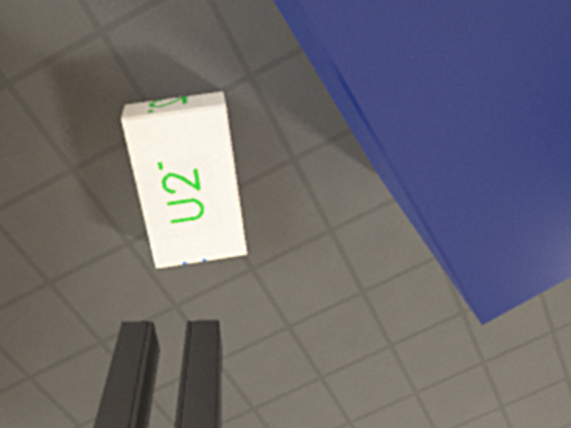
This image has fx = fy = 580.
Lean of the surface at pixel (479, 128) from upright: 90 degrees
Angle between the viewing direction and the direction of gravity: 31 degrees
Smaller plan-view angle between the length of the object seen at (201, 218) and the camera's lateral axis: 85 degrees
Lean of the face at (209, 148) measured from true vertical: 90 degrees
